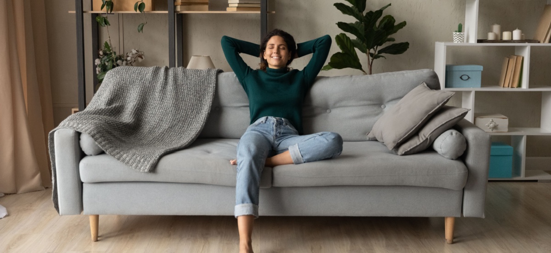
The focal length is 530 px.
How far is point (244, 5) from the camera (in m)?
3.55
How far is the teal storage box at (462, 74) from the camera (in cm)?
351.2
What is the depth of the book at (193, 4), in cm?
356.4
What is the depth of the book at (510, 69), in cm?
352.1
